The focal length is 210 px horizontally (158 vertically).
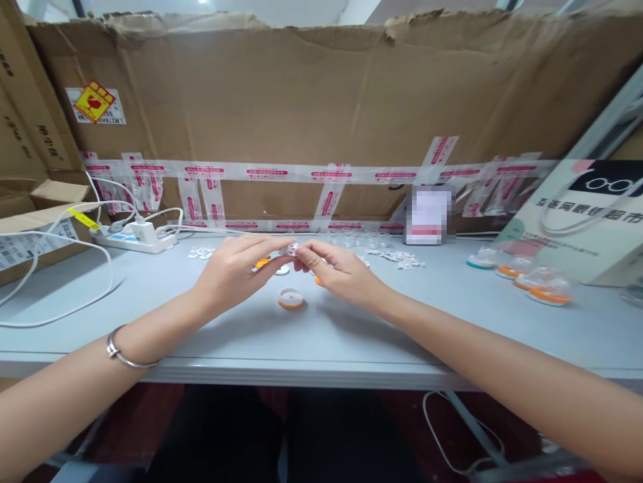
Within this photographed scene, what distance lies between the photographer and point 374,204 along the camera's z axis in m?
0.550

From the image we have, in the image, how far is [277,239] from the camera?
21.6 centimetres

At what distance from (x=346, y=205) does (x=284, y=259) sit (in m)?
0.354

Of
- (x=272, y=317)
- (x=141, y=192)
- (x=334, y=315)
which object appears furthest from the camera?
(x=141, y=192)

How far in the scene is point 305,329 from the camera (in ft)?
0.805

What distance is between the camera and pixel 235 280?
177 mm

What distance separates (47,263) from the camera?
0.262 meters

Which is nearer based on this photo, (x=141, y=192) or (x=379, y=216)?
(x=141, y=192)

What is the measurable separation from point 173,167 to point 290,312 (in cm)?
43.6

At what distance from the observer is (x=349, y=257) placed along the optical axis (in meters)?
0.227

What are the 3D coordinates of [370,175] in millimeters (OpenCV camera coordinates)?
(95, -182, 486)

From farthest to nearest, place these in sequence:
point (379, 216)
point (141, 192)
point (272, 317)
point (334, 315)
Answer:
1. point (379, 216)
2. point (141, 192)
3. point (334, 315)
4. point (272, 317)

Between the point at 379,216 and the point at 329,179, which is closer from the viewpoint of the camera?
the point at 329,179

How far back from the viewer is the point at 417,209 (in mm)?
545

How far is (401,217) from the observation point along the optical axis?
600 mm

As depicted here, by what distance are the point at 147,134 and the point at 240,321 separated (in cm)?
47.5

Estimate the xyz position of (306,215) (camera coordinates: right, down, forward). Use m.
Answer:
(-0.040, -0.086, 0.538)

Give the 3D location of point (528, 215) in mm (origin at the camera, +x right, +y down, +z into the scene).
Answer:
(396, -70, 561)

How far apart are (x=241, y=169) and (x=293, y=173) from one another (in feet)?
0.357

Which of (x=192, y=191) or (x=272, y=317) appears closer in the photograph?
(x=272, y=317)

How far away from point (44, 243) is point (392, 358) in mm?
561

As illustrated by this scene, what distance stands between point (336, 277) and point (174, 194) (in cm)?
44.2

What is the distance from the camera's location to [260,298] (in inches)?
11.22
